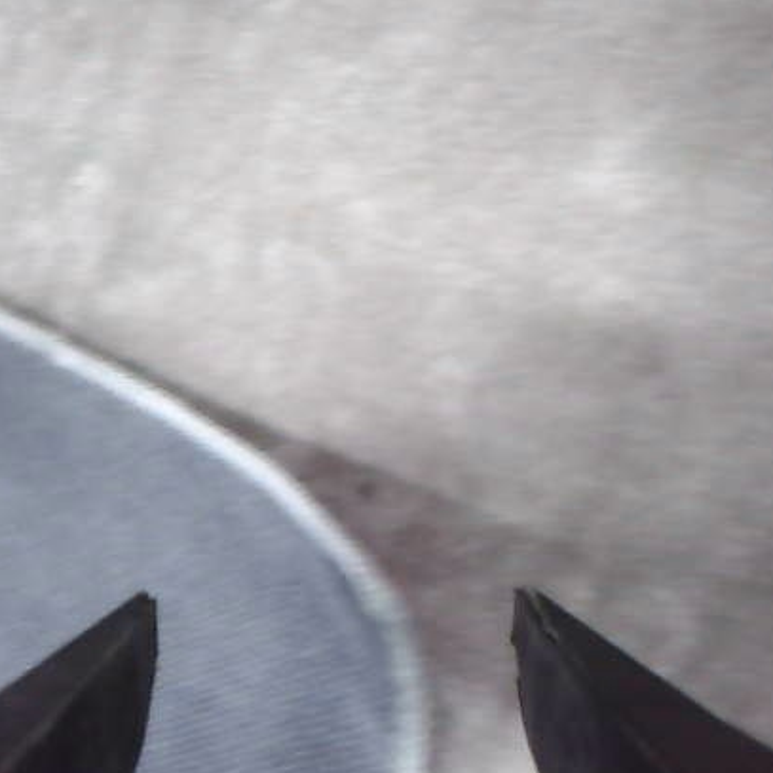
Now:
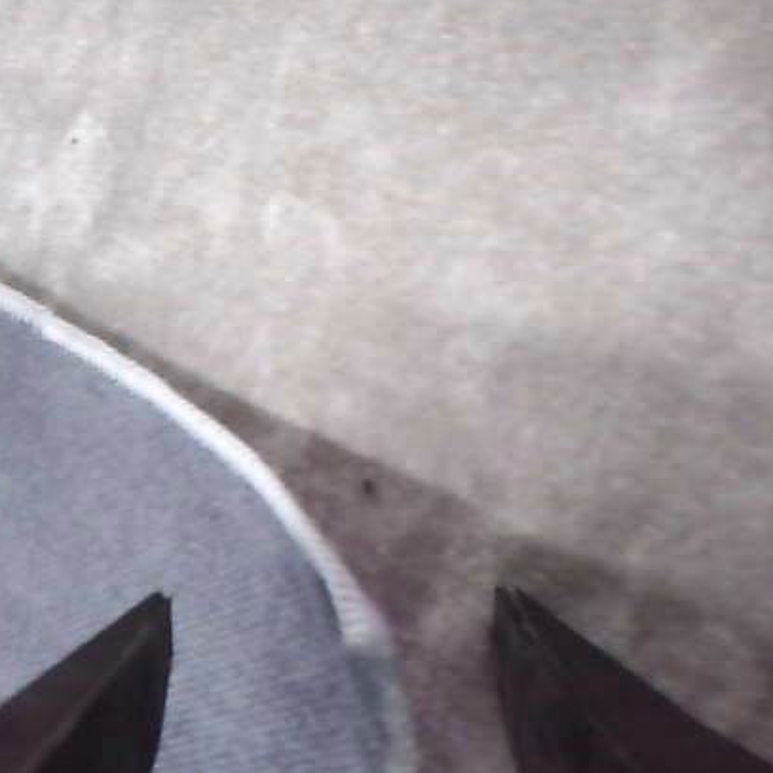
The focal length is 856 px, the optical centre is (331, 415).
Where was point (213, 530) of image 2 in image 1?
[227, 532]
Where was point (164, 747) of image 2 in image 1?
[180, 727]
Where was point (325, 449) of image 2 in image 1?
[326, 458]
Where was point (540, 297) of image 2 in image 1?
[508, 328]
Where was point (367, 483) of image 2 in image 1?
[364, 486]
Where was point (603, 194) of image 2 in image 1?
[556, 245]
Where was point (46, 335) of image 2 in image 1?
[58, 362]
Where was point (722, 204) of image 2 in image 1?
[651, 255]
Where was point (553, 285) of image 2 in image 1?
[518, 319]
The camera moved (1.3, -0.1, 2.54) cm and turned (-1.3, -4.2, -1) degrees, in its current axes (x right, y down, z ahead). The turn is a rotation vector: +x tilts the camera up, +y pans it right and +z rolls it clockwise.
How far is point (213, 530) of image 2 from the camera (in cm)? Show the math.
Same point in image 1: (227, 532)
Lens distortion: small
Without the rotation = (227, 532) rotated by (1.3, 4.2, 1) degrees = (289, 510)
Shift in x = 289 - 213 = 76 px
Pixels from centre = 289 - 331 = -42 px
Depth = (focal length * move right - pixels from centre * move ahead) / shift = (856 * 1.3 - (-42) * 2.54) / 76 = (1112.8 - (-106.68)) / 76 = 1219.48 / 76 = 16.0 cm
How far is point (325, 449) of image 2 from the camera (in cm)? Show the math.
Same point in image 1: (326, 458)
Lens distortion: small
Without the rotation = (326, 458) rotated by (1.3, 4.2, 1) degrees = (388, 439)
Shift in x = 388 - 325 = 63 px
Pixels from centre = 388 - 331 = 57 px
Depth = (focal length * move right - pixels from centre * move ahead) / shift = (856 * 1.3 - 57 * 2.54) / 63 = (1112.8 - 144.78) / 63 = 968.02 / 63 = 15.4 cm
